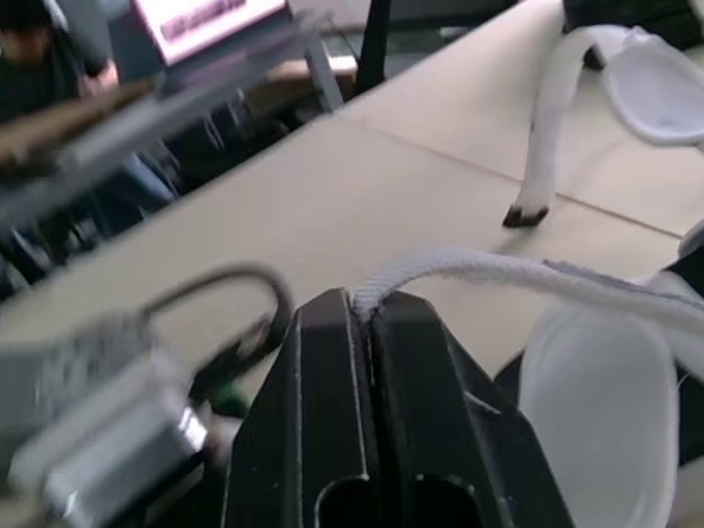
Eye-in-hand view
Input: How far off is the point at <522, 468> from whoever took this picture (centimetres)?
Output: Looks like 6.6 cm.
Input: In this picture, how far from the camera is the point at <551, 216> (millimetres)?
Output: 408 mm or so.
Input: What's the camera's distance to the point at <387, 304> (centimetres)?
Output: Looks like 8.7 cm.
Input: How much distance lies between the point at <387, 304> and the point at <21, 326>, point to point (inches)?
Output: Straight line: 27.1 in.
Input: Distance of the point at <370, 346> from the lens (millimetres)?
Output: Looks like 81 mm.
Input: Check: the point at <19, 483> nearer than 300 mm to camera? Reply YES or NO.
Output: YES
